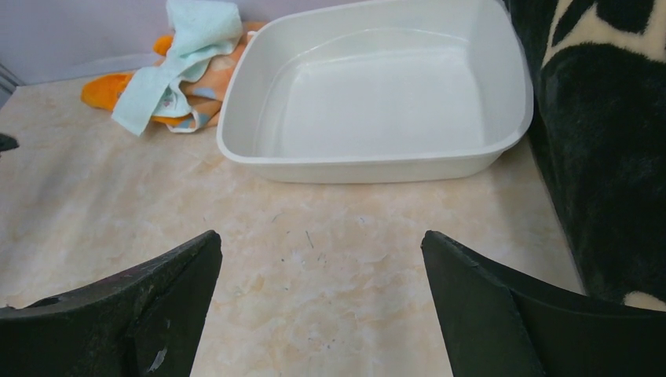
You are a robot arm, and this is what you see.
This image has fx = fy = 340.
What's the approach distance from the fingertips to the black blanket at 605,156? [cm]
About 7.2 cm
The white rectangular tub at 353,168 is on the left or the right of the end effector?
Right
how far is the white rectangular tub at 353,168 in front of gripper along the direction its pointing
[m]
About 0.174 m
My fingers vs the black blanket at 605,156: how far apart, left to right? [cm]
17.5 cm right
